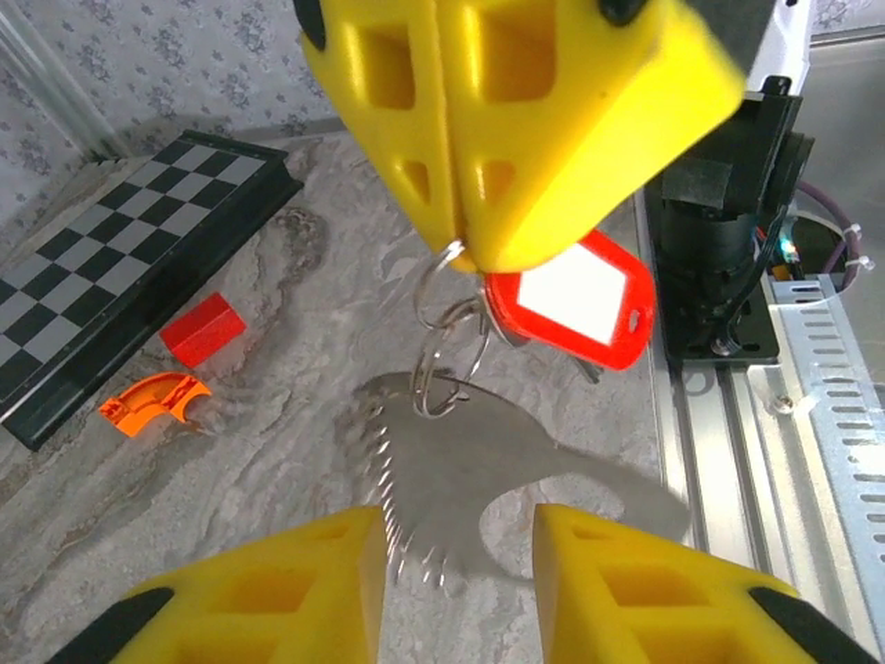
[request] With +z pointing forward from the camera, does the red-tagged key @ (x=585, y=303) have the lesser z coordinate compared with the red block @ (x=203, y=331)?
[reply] Yes.
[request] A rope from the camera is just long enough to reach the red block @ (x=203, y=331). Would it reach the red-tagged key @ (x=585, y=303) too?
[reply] Yes.
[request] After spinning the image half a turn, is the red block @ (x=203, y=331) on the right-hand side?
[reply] Yes.
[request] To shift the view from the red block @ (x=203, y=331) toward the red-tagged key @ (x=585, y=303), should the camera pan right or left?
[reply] Right.
